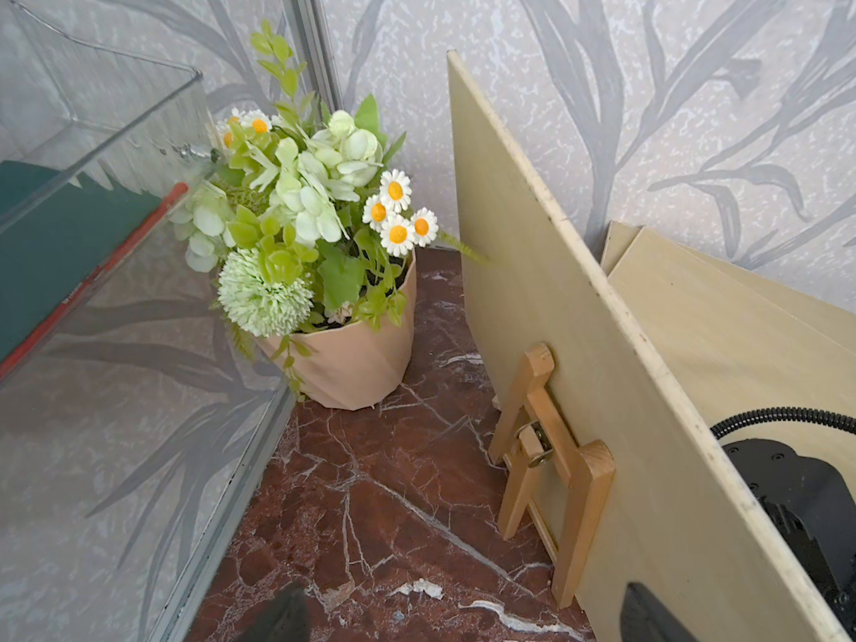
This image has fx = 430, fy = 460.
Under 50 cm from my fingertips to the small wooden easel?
Yes.
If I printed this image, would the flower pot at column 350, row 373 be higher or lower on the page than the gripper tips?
Higher.
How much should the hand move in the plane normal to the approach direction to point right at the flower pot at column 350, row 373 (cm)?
Left 12.0 cm, down 12.4 cm.
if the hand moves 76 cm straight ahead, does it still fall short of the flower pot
No.
